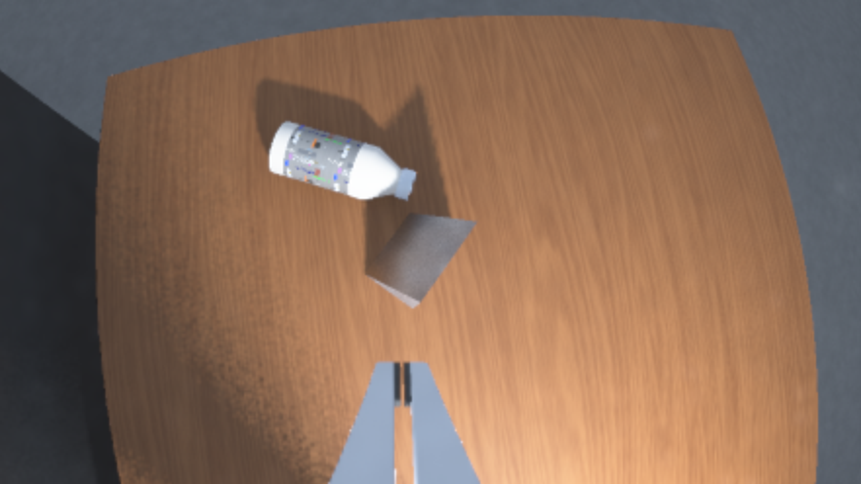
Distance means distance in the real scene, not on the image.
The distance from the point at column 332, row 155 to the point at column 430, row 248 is 5 in.
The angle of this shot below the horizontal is 78 deg.
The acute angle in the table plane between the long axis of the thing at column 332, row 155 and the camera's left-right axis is 17 deg.
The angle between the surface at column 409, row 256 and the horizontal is 62 deg.
